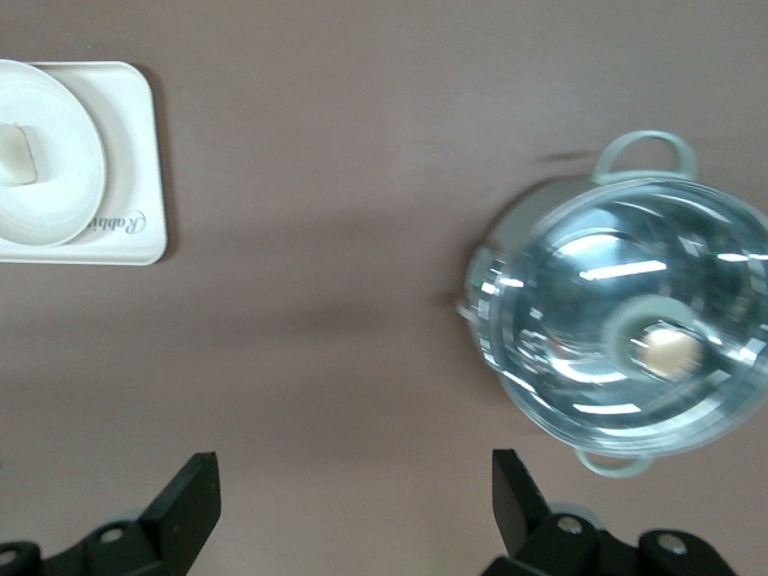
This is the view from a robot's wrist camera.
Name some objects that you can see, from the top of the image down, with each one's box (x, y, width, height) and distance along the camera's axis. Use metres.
white plate: [0, 60, 106, 186], 0.520 m
white rectangular tray: [0, 61, 167, 204], 0.534 m
pot with glass lid: [461, 131, 307, 345], 0.351 m

